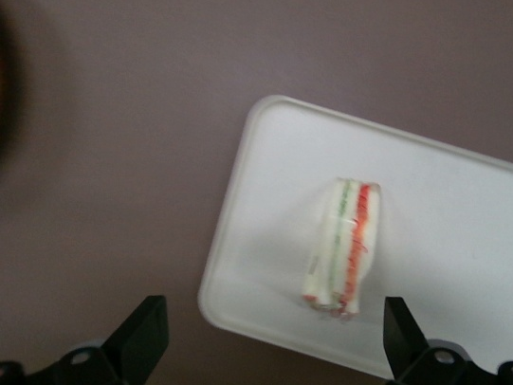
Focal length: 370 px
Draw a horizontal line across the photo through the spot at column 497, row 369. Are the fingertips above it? Yes.
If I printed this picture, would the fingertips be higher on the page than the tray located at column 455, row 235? No.
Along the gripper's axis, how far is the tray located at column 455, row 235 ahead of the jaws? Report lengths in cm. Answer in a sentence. In the pointing direction, the distance still to close between the jaws and the tray located at column 455, row 235 is 23.3cm.
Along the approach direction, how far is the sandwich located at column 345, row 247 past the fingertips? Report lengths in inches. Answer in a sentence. In the gripper's forward direction, the gap from the tips to the sandwich located at column 345, row 247 measures 7.7in.
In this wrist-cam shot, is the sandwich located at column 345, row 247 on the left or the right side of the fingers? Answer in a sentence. To grasp the sandwich located at column 345, row 247, the jaws have to slide right.
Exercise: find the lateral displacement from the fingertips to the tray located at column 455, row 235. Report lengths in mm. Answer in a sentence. Lining my fingers up with the tray located at column 455, row 235 takes a sideways move of 177mm right.
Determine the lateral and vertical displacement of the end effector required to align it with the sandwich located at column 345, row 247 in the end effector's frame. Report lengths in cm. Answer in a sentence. In the gripper's frame, pointing the fingers straight at the sandwich located at column 345, row 247 calls for a shift of 5.2cm right and 4.4cm down.
